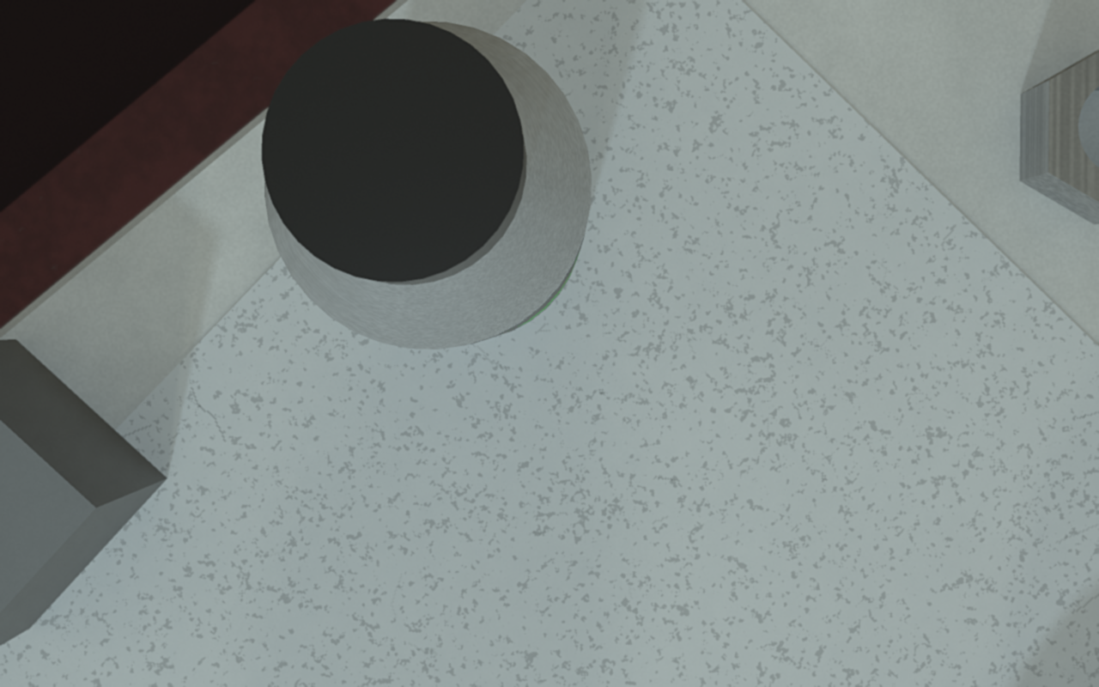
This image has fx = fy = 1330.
Q1. Could you check which is nearer to the camera, the bottle near x=425, y=182 or point x=303, y=310?
A1. The bottle near x=425, y=182

Q2. Tell me: point x=448, y=136 or point x=136, y=457, which is nearer the camera?
A2. Point x=448, y=136

Q3. What depth does the camera see point x=338, y=285 at? No need to be exact.
A3. 18 cm

Q4. How far away from the viewer does point x=430, y=197 sit? No need to be exact.
A4. 15 cm

